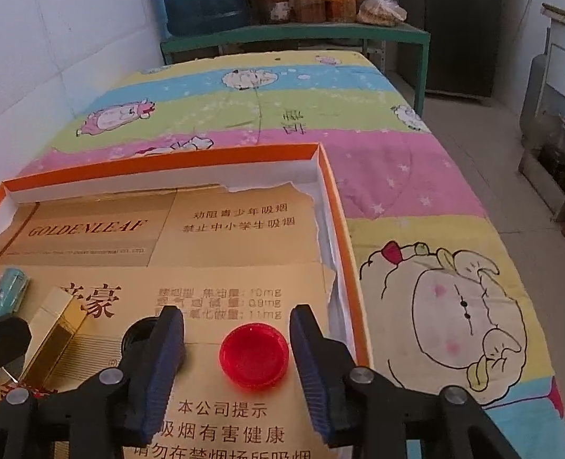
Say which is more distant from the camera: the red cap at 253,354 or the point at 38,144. the point at 38,144
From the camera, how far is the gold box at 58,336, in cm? 13.6 centimeters
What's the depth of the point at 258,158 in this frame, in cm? 23.3 centimeters
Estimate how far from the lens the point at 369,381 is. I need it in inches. 3.1 inches
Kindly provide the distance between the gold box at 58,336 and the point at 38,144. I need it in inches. 14.6 inches
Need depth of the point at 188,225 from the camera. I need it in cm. 21.3 centimeters
